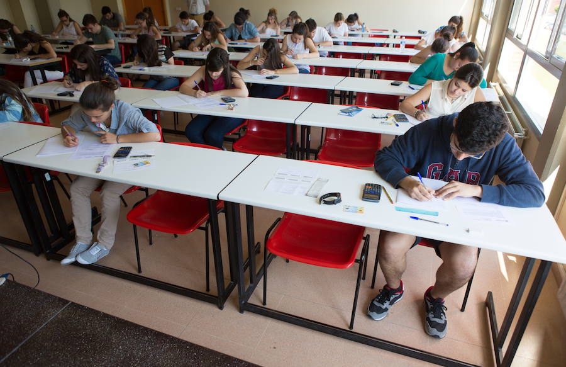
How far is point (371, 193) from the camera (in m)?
1.664
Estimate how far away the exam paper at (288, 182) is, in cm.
179.1
